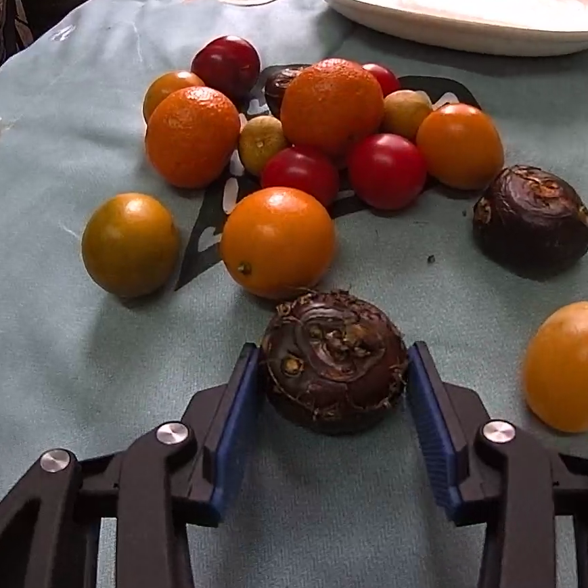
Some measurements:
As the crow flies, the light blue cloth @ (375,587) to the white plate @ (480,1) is 38.9 centimeters.
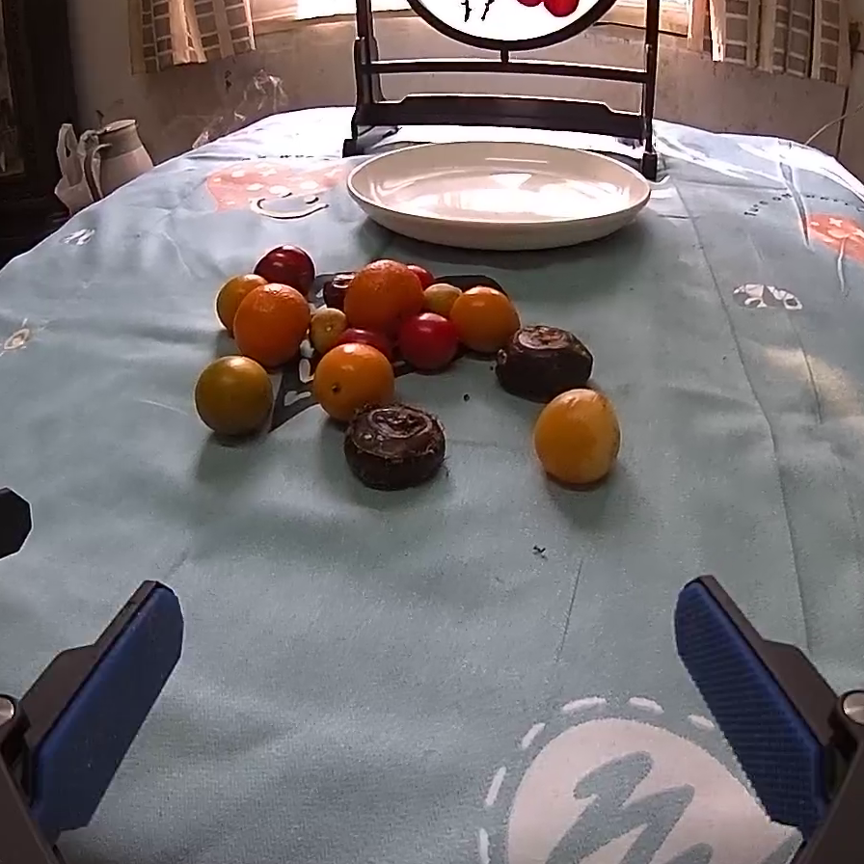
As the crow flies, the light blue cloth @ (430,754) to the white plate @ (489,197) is 46.2 centimeters.
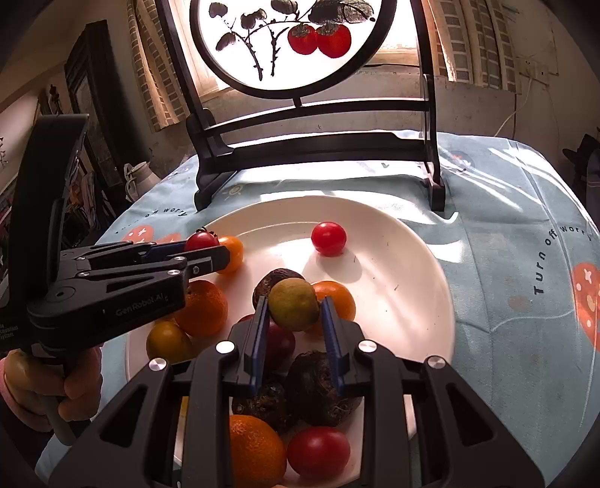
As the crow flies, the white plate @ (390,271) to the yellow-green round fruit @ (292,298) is 9.9 centimeters.
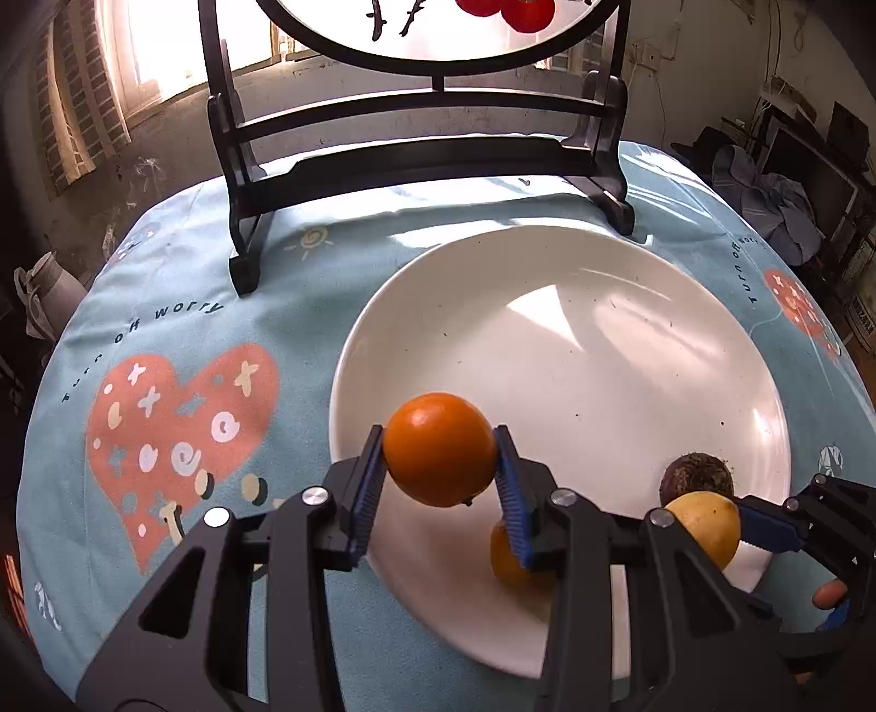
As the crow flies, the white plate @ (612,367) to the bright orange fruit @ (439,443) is 13.1 centimeters.
